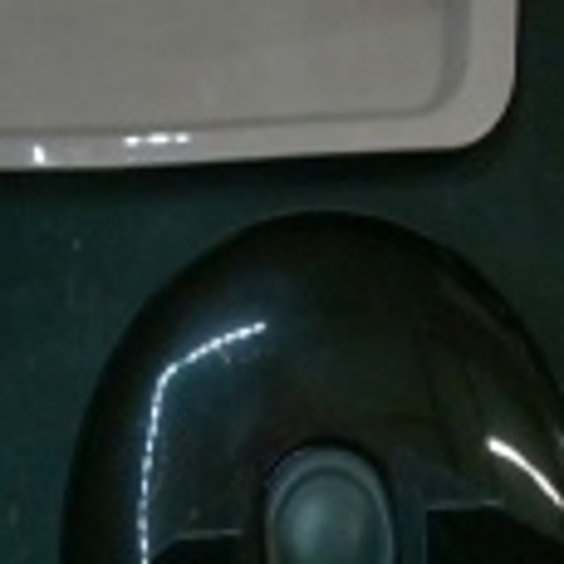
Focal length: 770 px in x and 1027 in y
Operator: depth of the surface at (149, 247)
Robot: ~21.3 cm
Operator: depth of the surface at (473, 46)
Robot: ~21.3 cm
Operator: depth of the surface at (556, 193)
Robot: ~21.1 cm
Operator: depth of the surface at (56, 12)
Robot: ~22.7 cm
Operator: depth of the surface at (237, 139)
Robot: ~21.1 cm
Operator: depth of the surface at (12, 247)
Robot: ~21.5 cm
